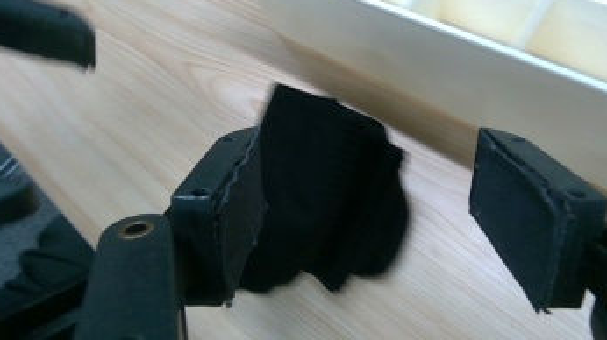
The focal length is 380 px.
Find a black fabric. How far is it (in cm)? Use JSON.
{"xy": [334, 230], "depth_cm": 17.8}
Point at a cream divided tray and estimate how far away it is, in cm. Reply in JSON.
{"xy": [457, 41], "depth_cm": 15.0}
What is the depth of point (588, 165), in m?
0.167
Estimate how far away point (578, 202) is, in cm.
6.5
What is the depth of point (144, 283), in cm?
5.4
